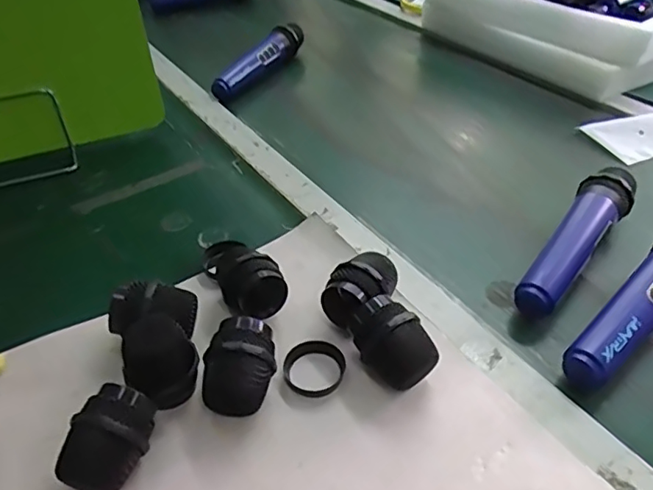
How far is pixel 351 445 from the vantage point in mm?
360

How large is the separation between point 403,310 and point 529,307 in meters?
0.120

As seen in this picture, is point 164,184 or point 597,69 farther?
point 597,69

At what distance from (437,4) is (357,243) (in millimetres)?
530

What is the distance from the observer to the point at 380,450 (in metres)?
0.359

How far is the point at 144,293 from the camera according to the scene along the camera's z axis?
1.330 feet

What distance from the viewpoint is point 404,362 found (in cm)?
37.9

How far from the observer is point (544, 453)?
350 millimetres

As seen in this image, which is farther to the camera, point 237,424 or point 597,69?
point 597,69

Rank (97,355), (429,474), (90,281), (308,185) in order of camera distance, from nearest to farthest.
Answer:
(429,474), (97,355), (90,281), (308,185)

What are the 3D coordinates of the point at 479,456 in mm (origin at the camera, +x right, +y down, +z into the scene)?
(97, 134, 349)

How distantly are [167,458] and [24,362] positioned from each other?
0.144 meters

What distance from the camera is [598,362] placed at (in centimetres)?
37.6

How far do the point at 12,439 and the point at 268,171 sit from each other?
1.138 feet

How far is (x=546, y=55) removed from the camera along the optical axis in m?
0.786

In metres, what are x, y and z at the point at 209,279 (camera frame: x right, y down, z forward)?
(-0.105, 0.030, 0.492)

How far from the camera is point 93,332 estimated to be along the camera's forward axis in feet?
1.438

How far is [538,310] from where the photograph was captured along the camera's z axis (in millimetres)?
434

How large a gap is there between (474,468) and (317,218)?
0.868 ft

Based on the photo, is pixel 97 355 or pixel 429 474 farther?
pixel 97 355

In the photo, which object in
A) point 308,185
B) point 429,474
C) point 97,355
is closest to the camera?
point 429,474

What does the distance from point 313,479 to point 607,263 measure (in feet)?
1.216

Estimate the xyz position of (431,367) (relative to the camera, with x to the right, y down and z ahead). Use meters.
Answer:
(0.072, 0.084, 0.381)
